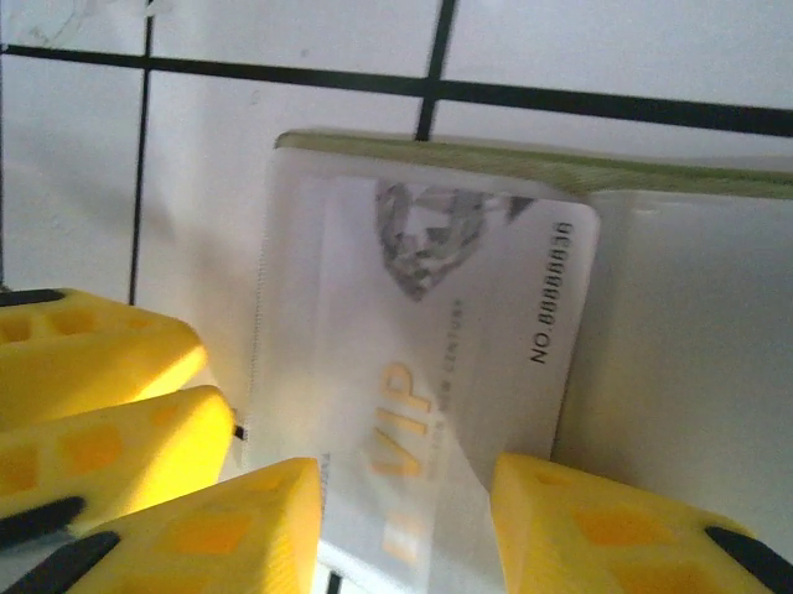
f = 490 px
**Question:** To back the gripper away from the holder near 496,159 along the image's horizontal axis, should it move left or right?
**Answer:** left

**Question:** Using the credit card near 421,359 as the anchor, which vertical direction in the image is the holder near 496,159? Answer up or down.
**Answer:** up

